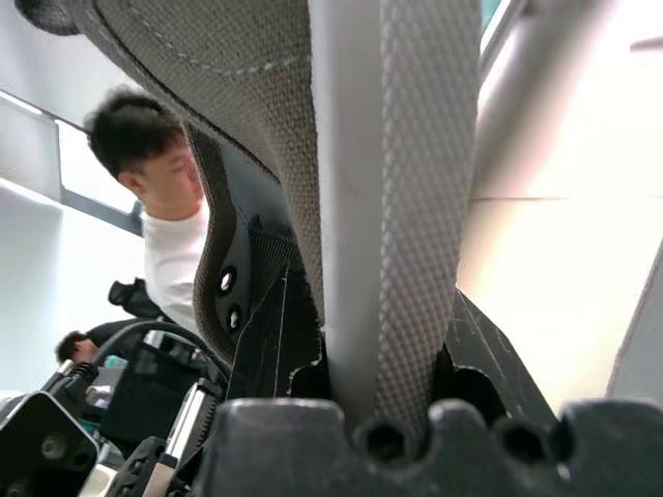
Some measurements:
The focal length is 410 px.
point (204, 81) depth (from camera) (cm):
7.1
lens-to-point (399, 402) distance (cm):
6.4
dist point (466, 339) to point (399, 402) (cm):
1.6
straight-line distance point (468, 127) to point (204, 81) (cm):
4.5
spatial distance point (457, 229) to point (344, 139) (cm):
2.5
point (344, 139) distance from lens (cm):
6.0
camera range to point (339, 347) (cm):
6.6
